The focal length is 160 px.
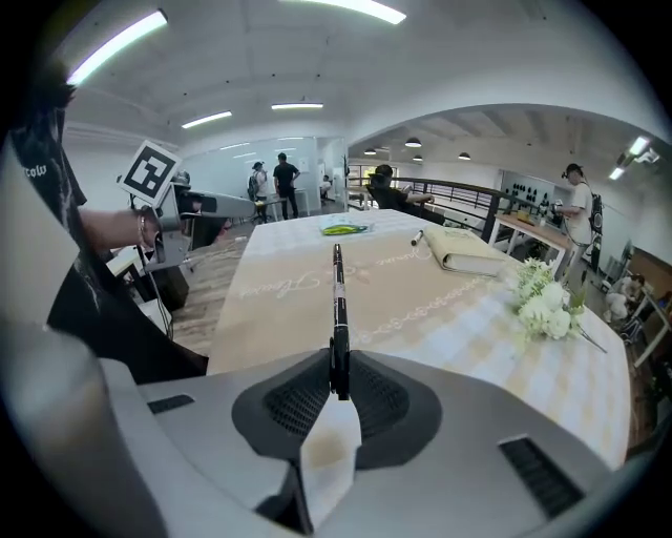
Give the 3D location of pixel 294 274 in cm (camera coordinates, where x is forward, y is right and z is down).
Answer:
(33.3, -9.5, 0.6)

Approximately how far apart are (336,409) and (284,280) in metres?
0.250

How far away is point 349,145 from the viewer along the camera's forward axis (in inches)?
171.08

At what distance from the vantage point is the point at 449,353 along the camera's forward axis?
0.538 feet

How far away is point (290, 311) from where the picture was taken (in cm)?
24.1

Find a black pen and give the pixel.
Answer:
(338,295)

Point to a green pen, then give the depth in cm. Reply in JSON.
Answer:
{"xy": [344, 229], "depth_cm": 54.2}

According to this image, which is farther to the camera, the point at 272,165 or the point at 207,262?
the point at 272,165

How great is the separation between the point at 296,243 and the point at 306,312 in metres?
0.301

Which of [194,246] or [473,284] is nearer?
[194,246]

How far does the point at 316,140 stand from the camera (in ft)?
13.642

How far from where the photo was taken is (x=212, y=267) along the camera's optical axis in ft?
7.248

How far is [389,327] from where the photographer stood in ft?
0.688

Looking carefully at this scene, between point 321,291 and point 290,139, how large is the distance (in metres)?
5.616

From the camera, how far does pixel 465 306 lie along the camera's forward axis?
22.9 centimetres

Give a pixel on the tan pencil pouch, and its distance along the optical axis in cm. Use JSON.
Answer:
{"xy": [463, 252], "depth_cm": 30.2}

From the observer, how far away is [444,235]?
40.2cm

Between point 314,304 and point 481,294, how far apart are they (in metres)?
0.318

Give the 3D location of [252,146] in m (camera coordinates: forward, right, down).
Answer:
(3.560, -2.503, -3.632)

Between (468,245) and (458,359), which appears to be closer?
(458,359)
